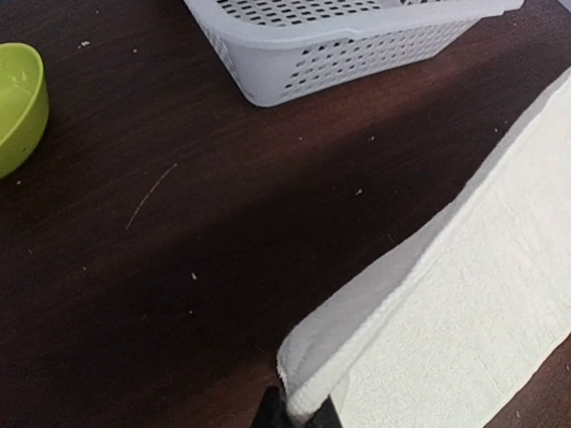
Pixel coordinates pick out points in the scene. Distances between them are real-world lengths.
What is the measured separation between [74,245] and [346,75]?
0.741 feet

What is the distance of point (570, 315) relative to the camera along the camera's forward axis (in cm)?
22.5

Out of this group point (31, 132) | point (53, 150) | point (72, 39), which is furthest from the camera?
point (72, 39)

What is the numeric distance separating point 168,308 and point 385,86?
0.239 metres

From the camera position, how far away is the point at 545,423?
0.628 feet

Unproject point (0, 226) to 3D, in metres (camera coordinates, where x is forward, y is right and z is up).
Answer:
(0.202, -0.201, -0.008)

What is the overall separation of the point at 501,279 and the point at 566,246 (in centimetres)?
8.9

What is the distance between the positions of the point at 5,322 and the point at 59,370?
0.168 feet

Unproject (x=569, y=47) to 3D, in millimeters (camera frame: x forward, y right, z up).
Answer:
(384, 420, 249)

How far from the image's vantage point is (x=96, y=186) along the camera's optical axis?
8.74 inches

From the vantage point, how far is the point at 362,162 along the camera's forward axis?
0.828 ft

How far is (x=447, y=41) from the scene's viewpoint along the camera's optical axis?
268mm

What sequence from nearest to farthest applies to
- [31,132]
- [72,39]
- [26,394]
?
[26,394]
[31,132]
[72,39]

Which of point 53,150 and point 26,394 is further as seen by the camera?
point 53,150

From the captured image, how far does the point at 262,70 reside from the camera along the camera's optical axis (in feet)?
0.643

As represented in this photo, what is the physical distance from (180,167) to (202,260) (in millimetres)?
66

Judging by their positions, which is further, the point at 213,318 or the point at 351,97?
the point at 351,97

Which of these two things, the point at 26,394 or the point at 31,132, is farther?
the point at 31,132

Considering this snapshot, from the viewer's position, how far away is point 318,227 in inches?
9.04

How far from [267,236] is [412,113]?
160 millimetres

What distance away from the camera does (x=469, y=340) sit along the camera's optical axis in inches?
8.23

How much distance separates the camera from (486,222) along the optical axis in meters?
0.244

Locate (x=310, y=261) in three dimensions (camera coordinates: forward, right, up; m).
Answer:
(0.221, 0.015, -0.029)
